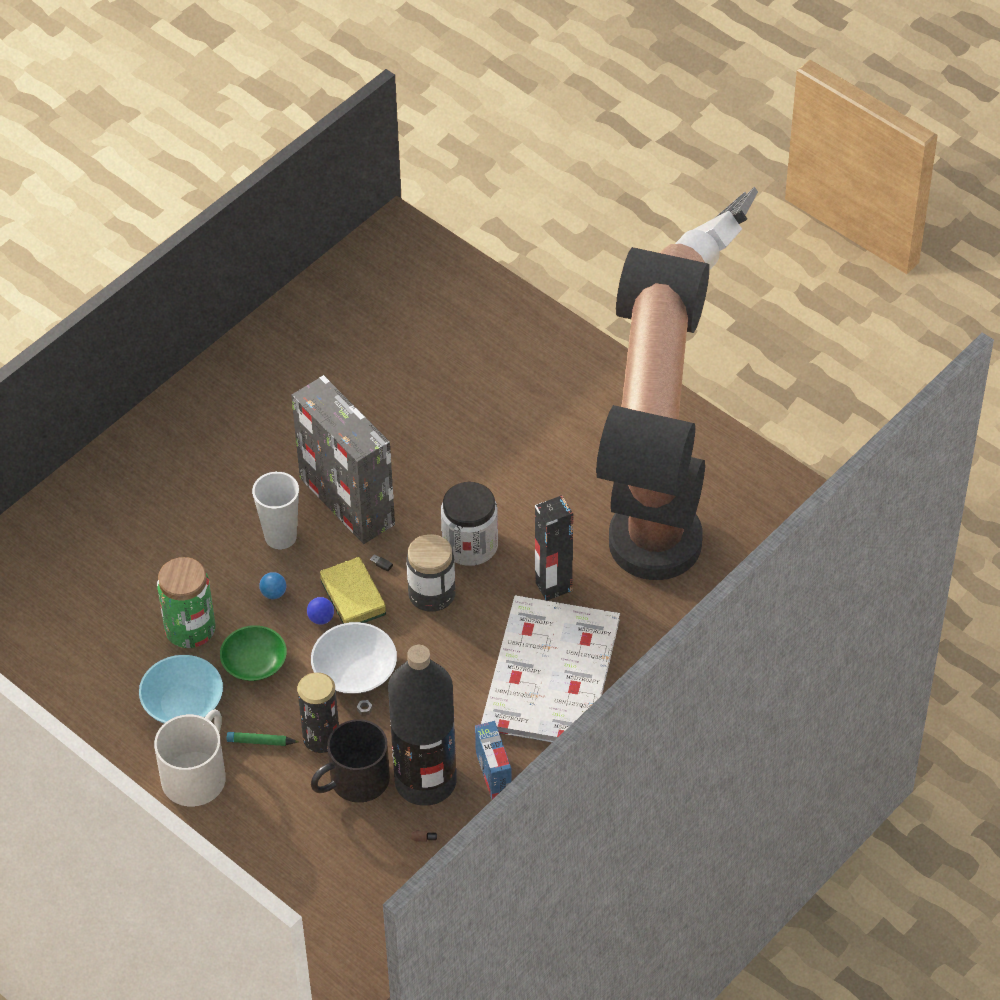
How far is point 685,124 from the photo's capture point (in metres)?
6.03

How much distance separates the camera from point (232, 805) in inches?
170.12

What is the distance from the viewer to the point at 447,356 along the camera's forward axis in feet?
15.82

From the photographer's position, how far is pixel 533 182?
233.94 inches

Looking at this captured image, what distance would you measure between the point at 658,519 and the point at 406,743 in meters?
0.54

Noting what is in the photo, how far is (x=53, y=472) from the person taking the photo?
468.8 cm

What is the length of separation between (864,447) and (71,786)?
1.13m

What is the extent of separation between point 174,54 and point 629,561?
2086 millimetres

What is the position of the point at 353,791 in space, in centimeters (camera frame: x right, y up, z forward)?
(-20.5, -40.8, 430.0)

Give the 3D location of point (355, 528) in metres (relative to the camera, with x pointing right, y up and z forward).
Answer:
(-0.216, -0.043, 4.590)

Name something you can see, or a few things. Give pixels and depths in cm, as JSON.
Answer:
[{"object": "can", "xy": [317, 710], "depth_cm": 428.1}, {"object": "box", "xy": [344, 459], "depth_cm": 447.7}]

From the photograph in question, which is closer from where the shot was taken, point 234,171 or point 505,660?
point 505,660

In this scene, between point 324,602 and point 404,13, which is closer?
point 324,602

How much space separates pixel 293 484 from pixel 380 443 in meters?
0.16

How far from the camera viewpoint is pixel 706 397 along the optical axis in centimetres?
560.9

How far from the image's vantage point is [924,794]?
200.20 inches

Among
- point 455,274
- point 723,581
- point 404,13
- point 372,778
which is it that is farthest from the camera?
point 404,13

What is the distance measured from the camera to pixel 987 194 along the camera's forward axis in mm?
5910
